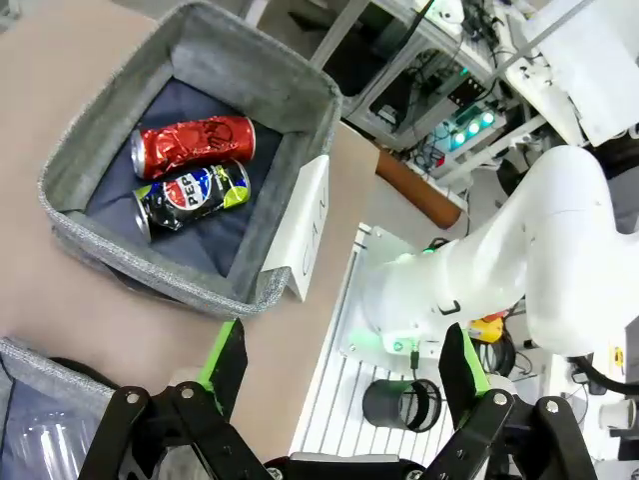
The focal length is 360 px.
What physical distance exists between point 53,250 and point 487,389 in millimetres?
377

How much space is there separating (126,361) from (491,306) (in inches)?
15.65

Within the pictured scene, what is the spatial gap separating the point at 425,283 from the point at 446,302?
40 millimetres

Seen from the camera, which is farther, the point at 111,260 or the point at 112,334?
the point at 112,334

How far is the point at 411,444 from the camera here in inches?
21.02

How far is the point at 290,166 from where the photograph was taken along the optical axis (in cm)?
41.4

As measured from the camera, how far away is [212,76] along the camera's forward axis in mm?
394

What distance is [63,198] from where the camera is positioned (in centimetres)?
29.0

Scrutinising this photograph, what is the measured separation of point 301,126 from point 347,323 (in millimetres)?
297

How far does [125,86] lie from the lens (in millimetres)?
337

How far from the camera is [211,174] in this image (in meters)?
0.354

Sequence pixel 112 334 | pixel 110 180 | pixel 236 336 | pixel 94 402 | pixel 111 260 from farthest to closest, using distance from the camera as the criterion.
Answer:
pixel 110 180 → pixel 112 334 → pixel 111 260 → pixel 94 402 → pixel 236 336

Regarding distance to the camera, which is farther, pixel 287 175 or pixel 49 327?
pixel 287 175

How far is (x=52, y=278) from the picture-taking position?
0.287m

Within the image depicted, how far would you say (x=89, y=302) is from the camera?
29.9 cm

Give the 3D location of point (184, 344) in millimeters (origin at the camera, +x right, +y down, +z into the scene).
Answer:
(-131, 96, 327)

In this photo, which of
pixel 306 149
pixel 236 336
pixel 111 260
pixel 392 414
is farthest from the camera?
pixel 392 414

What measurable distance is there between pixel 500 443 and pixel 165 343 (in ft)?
1.017

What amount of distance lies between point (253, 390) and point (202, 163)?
240 mm

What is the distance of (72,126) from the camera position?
0.264 m

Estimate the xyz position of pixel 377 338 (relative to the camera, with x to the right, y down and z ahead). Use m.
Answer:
(0.094, 0.149, 0.564)

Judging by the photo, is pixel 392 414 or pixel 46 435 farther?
pixel 392 414

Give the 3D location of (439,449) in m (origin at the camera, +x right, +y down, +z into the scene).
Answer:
(0.214, 0.362, 0.548)
